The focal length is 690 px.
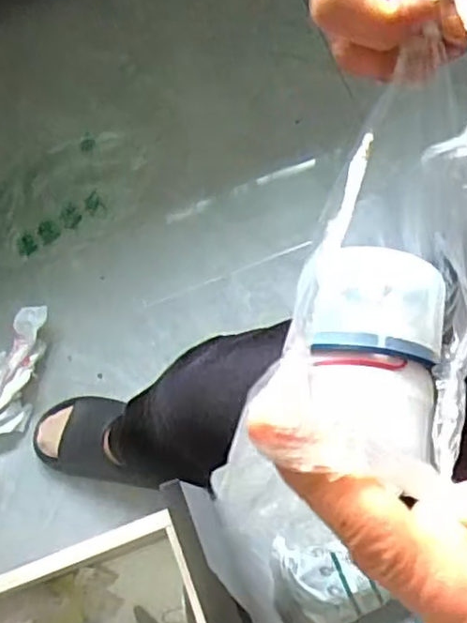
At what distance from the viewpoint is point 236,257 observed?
1.102 m

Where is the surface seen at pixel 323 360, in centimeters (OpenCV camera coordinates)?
(4.8, 2.7, 36.5)

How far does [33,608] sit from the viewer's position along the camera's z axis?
0.783 meters

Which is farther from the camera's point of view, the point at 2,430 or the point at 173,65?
the point at 173,65

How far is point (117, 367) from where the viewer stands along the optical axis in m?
1.062

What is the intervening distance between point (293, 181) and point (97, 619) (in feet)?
2.336

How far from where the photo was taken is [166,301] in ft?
3.551

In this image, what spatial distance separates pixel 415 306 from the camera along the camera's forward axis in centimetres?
43.1

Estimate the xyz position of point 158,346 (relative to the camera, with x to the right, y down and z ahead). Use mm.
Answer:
(-116, 56, 1067)

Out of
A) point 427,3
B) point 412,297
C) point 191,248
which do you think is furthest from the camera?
point 191,248

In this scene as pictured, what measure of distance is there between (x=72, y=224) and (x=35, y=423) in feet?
1.072

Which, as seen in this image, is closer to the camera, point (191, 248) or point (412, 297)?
point (412, 297)

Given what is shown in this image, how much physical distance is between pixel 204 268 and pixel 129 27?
1.726ft

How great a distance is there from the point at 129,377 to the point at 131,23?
69.6cm

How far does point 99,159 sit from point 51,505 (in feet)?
1.759

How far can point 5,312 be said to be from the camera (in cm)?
110.1

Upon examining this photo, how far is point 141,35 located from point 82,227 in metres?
0.416

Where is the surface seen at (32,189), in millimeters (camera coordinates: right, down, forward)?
(-314, -189, 1109)

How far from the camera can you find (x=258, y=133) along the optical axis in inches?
46.17

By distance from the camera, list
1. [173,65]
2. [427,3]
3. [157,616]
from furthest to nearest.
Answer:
[173,65], [157,616], [427,3]

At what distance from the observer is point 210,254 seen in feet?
3.657

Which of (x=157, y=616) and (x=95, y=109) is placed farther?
(x=95, y=109)

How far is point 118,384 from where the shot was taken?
1053 millimetres
